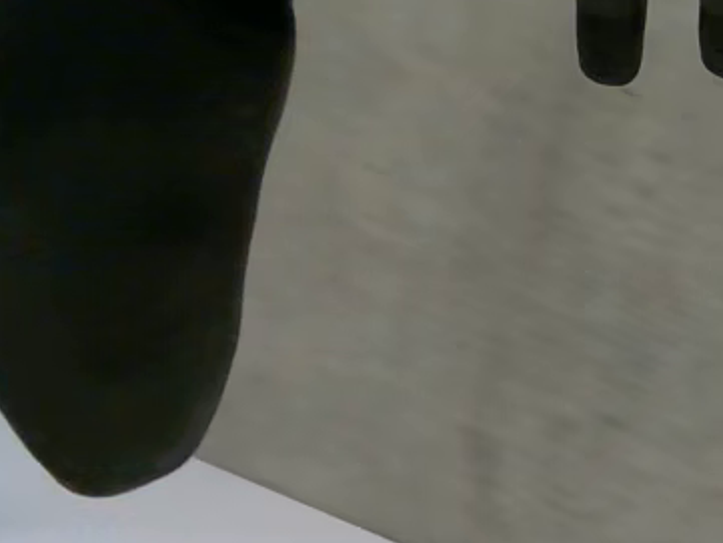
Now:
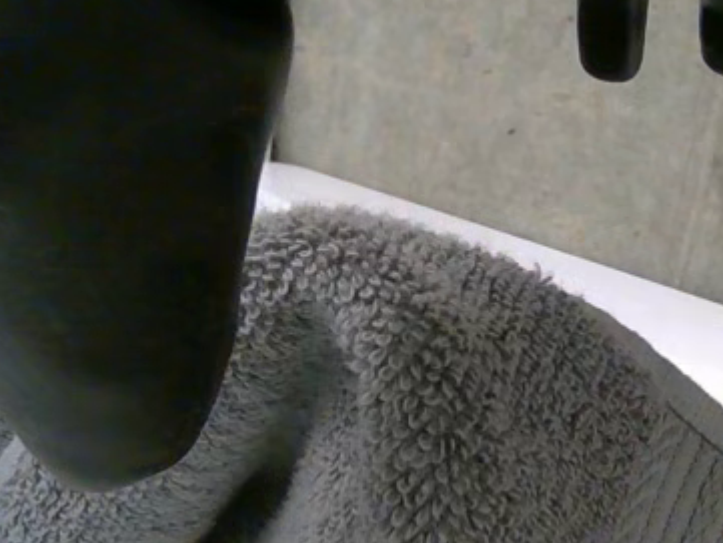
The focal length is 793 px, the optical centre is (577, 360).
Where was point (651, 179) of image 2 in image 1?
[406, 444]
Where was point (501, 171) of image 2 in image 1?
[251, 417]
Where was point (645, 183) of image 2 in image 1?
[400, 447]
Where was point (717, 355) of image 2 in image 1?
out of view
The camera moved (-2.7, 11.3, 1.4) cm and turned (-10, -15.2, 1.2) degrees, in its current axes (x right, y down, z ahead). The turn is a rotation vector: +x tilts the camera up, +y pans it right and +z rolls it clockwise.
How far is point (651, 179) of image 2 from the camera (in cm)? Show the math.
In image 1: (406, 444)
Lens distortion: small
Corrected for the turn = (406, 444) rotated by (10, 15.2, -1.2) degrees = (620, 305)
Shift in y = 305 - 179 = 126 px
Pixels from centre = 305 - 360 = -55 px
Depth = (focal length × move down - pixels from centre × move ahead) / shift = (793 × 11.3 - (-55) × 1.4) / 126 = (8960.9 - (-77)) / 126 = 9037.9 / 126 = 71.7 cm
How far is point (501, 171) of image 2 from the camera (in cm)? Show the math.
In image 1: (251, 417)
Lens distortion: small
Corrected for the turn = (251, 417) rotated by (10, 15.2, -1.2) degrees = (477, 283)
Shift in y = 283 - 171 = 112 px
Pixels from centre = 283 - 360 = -77 px
Depth = (focal length × move down - pixels from centre × move ahead) / shift = (793 × 11.3 - (-77) × 1.4) / 112 = (8960.9 - (-107.8)) / 112 = 9068.7 / 112 = 81.0 cm
